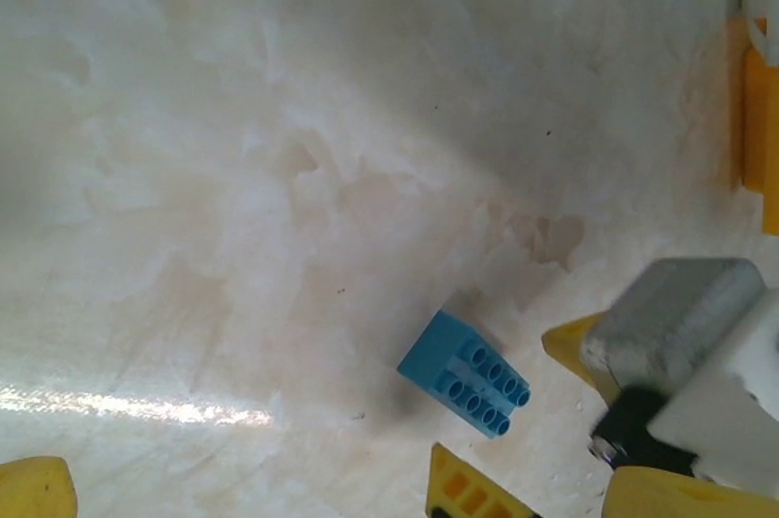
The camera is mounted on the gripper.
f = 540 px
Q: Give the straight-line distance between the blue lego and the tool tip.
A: around 13 centimeters
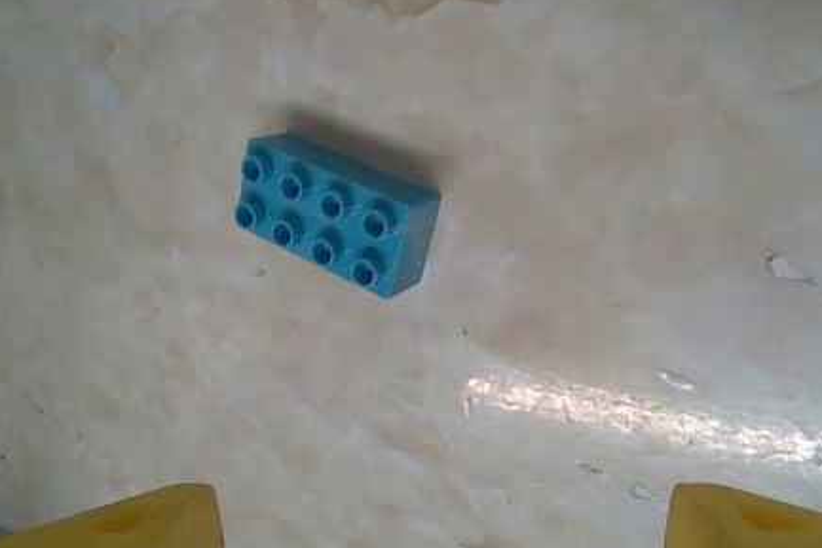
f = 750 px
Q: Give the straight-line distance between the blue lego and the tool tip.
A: around 15 centimeters
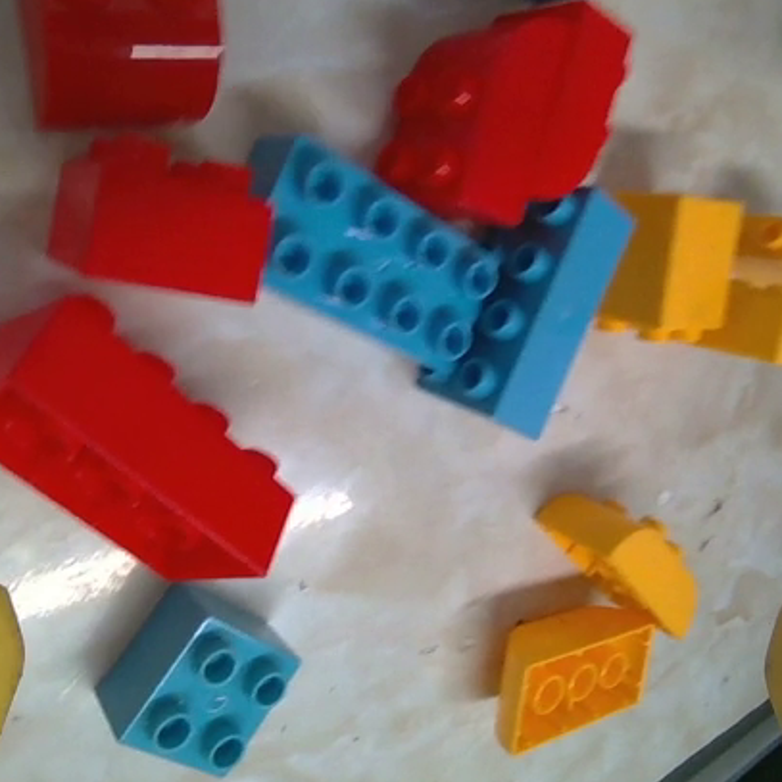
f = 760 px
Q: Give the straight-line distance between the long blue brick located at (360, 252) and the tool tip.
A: around 9 centimeters
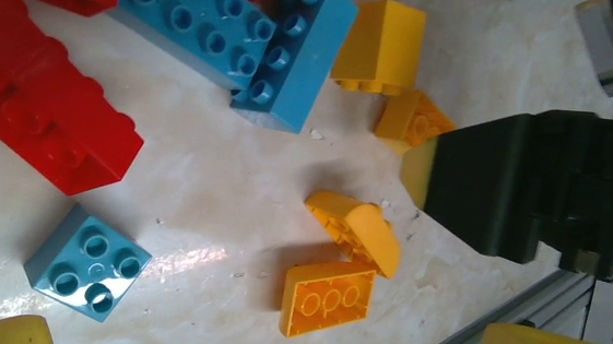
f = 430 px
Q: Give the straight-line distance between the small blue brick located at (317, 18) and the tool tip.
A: around 14 centimeters
